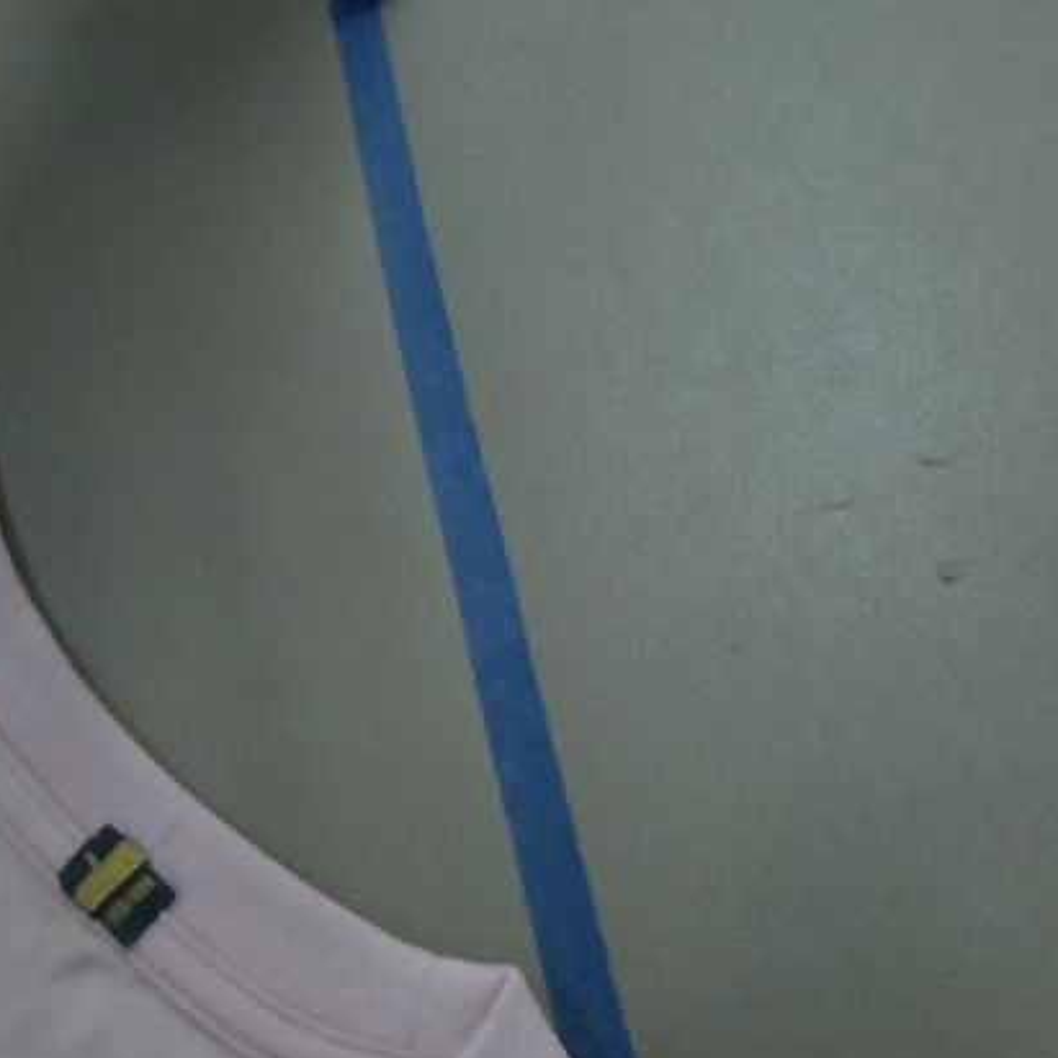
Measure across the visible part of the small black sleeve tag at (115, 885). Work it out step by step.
Physical size ≈ 1.2 cm
Endpoints: (91, 912), (145, 853)
Size in pixels = sqrt((145 - 91)^2 + (912 - 853)^2) = 80 px
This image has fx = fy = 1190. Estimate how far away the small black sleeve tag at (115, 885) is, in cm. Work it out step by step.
Depth = focal length * physical size / size in pixels = 1190 * 1.2 / 80 = 17.9 cm
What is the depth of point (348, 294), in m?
0.226
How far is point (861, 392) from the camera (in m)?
0.208
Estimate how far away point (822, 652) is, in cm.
19.2
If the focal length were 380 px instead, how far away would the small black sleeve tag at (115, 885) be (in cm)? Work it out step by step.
Depth = focal length * physical size / size in pixels = 380 * 1.2 / 80 = 5.7 cm
